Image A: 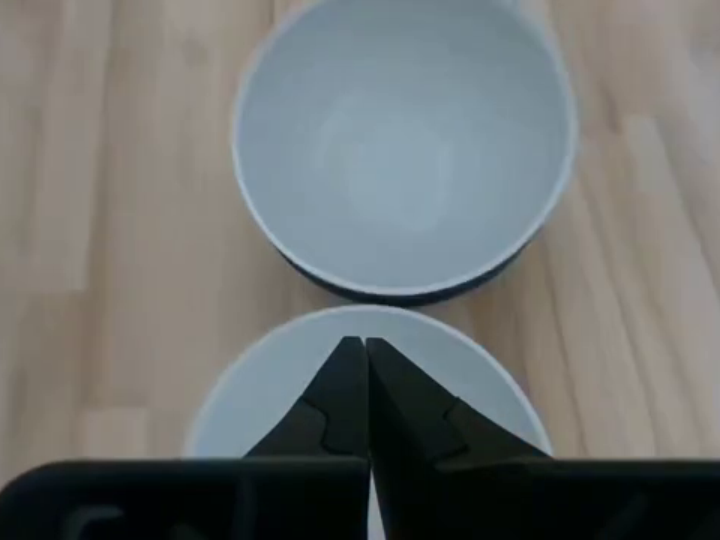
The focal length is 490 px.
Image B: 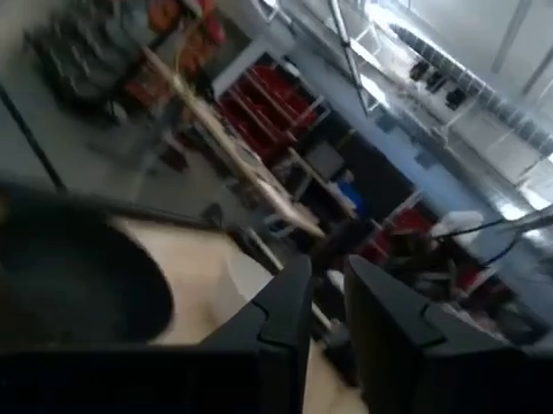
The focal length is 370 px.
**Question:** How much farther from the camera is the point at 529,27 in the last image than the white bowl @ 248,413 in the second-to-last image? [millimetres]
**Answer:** 2150 millimetres

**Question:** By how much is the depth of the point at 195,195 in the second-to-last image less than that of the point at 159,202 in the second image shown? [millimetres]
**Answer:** 2434 millimetres

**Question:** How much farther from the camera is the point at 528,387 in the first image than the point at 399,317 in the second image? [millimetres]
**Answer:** 220 millimetres

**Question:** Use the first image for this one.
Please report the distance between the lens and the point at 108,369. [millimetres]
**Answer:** 296 millimetres

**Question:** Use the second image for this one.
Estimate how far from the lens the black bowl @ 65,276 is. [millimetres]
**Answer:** 328 millimetres

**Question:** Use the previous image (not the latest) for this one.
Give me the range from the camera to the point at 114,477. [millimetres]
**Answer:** 33 millimetres

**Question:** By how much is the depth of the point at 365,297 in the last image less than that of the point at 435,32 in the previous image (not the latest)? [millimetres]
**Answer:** 169 millimetres

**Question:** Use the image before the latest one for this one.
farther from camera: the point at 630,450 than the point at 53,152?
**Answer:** Nope

